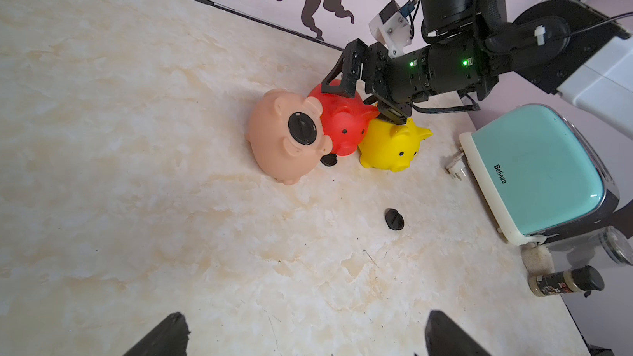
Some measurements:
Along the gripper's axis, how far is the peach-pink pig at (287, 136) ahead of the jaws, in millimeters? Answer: 250 mm
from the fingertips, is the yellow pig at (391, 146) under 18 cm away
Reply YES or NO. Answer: NO
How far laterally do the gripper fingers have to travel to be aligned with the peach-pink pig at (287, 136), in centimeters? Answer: 2.0 cm left
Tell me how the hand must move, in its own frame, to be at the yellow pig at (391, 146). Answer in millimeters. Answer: 148 mm right, 62 mm down and 352 mm forward
